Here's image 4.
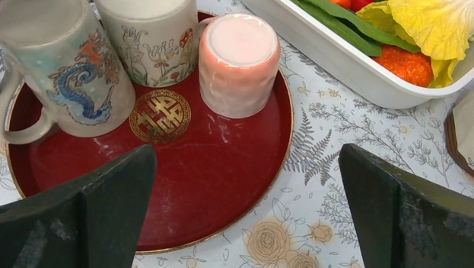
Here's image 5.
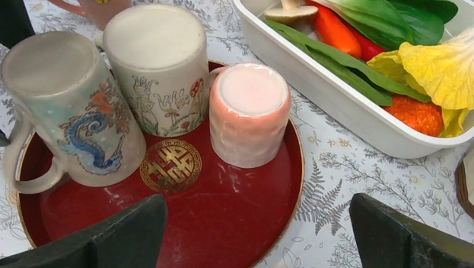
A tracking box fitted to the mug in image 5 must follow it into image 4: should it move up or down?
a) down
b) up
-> b
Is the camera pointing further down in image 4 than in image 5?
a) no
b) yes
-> b
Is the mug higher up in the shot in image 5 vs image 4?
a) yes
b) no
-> b
